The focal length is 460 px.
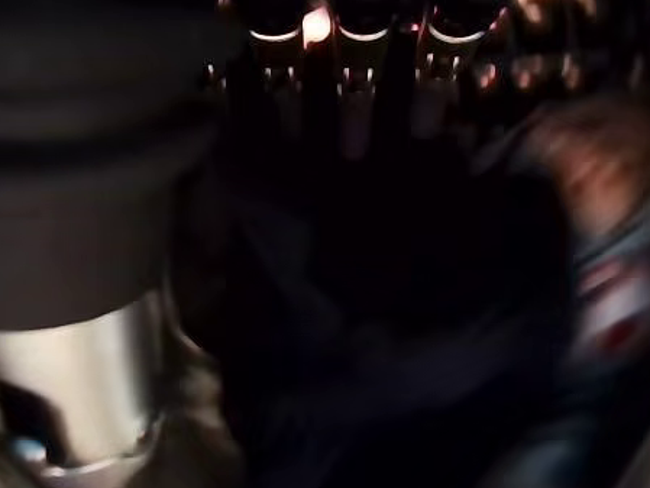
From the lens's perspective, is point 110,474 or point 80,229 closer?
point 80,229

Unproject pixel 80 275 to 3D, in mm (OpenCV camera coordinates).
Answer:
(-37, 5, 68)

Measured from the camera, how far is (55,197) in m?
0.06

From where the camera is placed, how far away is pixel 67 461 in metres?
0.09

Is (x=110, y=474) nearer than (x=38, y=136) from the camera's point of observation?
No

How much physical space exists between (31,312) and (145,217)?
0.02 metres

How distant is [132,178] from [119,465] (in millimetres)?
63

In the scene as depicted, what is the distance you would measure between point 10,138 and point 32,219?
12 mm

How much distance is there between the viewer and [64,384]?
0.252 feet

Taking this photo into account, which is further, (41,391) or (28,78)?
(41,391)

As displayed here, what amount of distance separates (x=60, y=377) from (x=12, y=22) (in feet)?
0.18

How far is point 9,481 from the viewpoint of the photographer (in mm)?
104

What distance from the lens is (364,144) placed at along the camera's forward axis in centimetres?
17.3

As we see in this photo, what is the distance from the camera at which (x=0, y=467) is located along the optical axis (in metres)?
0.10

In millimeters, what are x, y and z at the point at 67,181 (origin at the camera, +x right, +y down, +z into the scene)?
(-34, -8, 58)

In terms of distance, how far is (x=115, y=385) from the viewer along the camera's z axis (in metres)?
0.08

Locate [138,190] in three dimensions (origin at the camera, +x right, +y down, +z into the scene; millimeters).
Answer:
(-27, -8, 65)

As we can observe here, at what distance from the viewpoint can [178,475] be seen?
0.349 ft

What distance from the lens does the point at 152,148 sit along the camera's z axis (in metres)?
0.06
